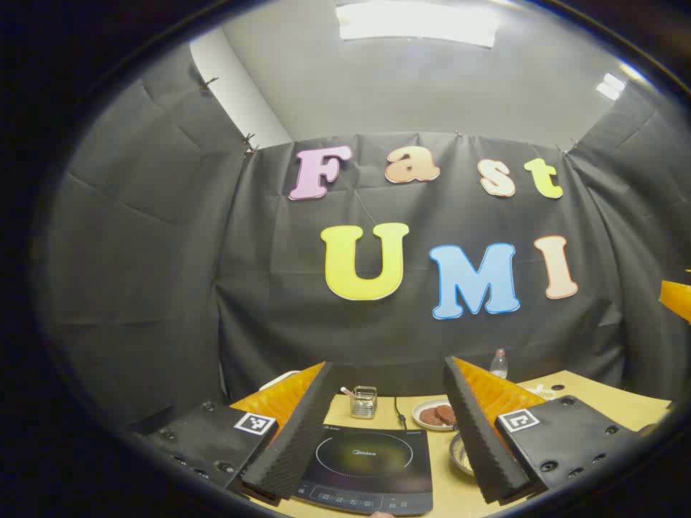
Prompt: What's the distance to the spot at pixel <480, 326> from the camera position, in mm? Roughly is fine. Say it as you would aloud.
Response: seven hundred twenty-nine millimetres

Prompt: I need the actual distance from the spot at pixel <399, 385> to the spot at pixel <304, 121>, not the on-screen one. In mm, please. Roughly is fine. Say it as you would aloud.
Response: three thousand twenty-eight millimetres

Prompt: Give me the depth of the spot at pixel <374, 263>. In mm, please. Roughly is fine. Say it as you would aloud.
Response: eight hundred ninety-three millimetres

